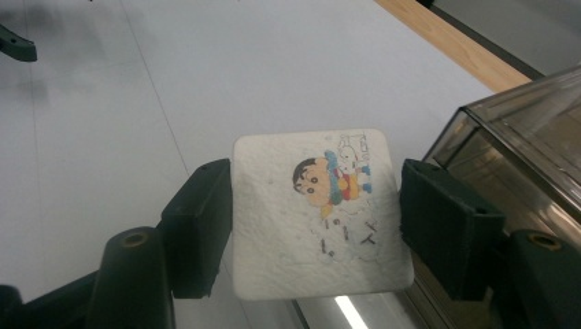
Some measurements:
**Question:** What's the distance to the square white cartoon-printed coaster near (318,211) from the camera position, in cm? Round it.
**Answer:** Around 9 cm.

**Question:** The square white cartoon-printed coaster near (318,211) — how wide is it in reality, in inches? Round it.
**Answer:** It measures about 2 in.

